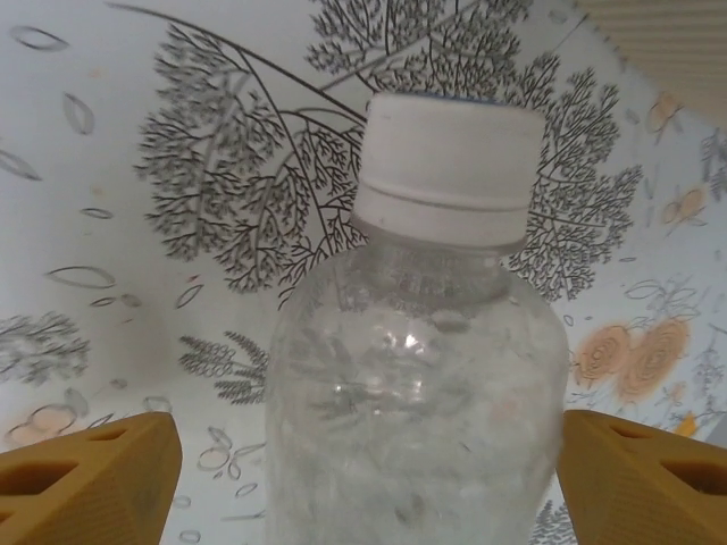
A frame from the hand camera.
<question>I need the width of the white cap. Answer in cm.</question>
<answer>2.8 cm</answer>
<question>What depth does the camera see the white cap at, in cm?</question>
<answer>6.7 cm</answer>
